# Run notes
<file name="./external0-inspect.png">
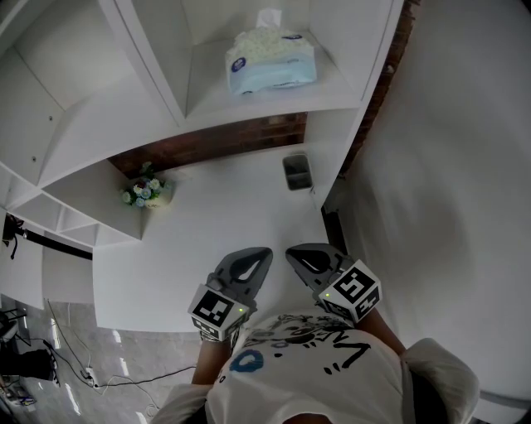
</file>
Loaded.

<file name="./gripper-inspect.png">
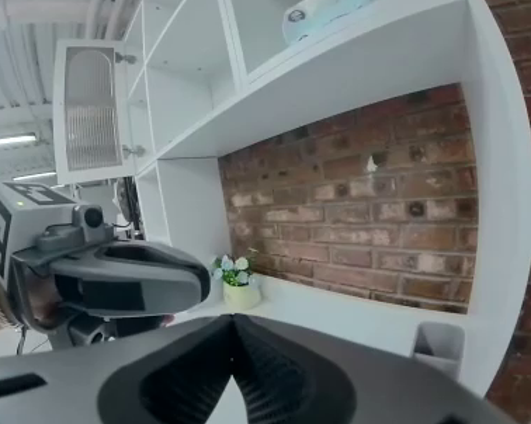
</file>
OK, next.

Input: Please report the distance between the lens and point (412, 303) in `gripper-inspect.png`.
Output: Approx. 17.9 in
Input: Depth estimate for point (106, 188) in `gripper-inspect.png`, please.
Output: Approx. 89.4 in
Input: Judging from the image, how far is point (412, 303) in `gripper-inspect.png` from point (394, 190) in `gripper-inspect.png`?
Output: Approx. 10.9 in
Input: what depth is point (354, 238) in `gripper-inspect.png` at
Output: Approx. 21.1 in
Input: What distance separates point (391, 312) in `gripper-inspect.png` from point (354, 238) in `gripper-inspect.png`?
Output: Approx. 7.8 in
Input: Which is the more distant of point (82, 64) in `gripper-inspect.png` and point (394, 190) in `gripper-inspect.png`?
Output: Point (82, 64) in `gripper-inspect.png`
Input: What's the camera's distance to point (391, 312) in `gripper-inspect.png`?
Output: Approx. 16.9 in
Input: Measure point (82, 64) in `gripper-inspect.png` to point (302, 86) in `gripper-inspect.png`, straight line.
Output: Approx. 38.0 in
